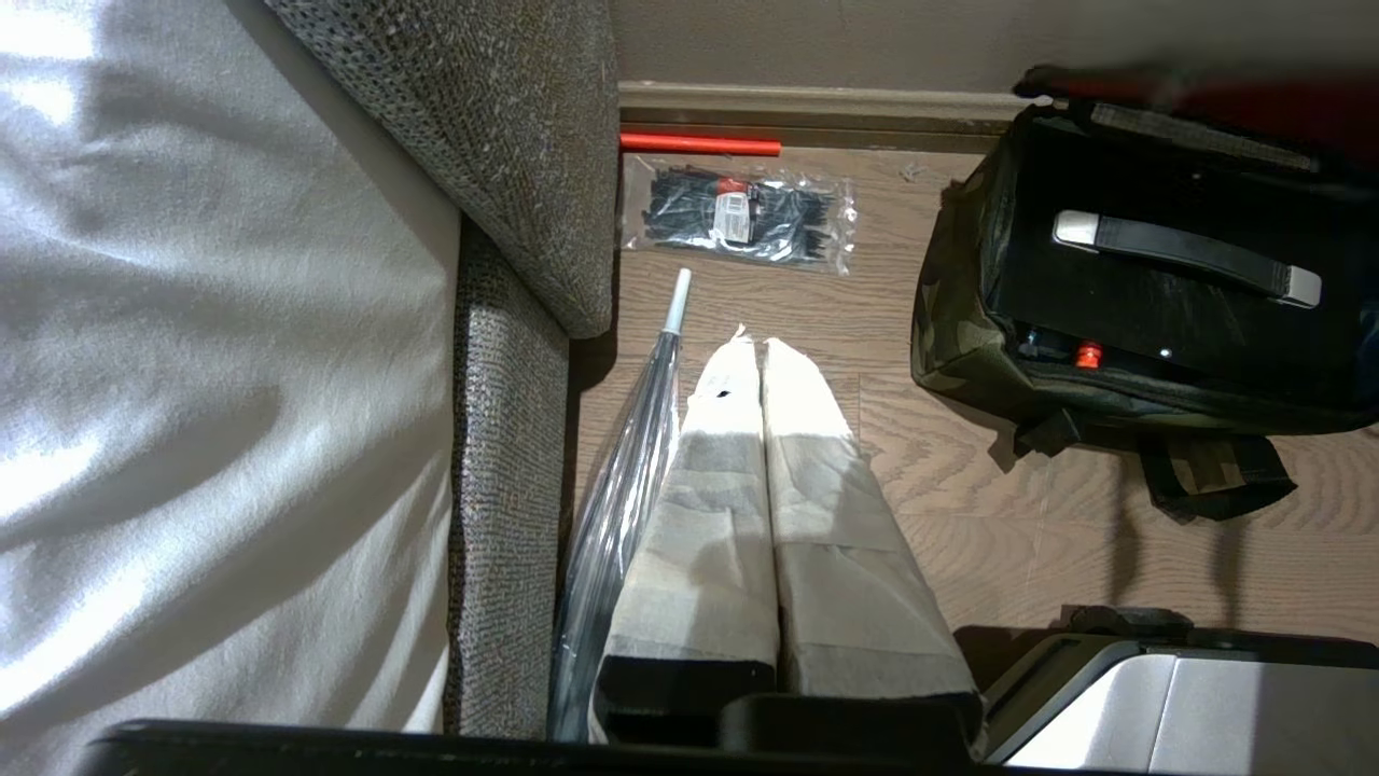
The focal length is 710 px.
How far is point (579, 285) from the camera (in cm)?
42.3
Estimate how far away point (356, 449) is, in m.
0.229
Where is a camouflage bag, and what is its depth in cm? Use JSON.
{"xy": [975, 334], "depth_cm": 53.6}
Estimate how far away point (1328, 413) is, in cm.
49.9
